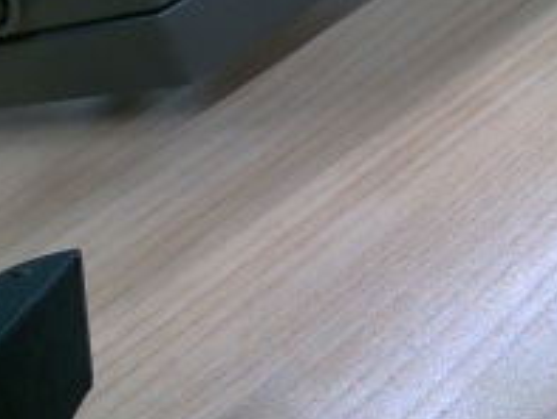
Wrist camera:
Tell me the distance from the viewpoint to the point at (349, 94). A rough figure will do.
About 22 cm
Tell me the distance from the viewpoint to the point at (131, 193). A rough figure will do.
About 22 cm
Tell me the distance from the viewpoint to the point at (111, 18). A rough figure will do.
About 19 cm
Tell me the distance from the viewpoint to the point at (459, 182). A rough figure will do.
About 19 cm
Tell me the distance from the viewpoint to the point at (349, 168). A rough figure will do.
About 20 cm
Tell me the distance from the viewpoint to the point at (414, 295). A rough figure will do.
About 17 cm
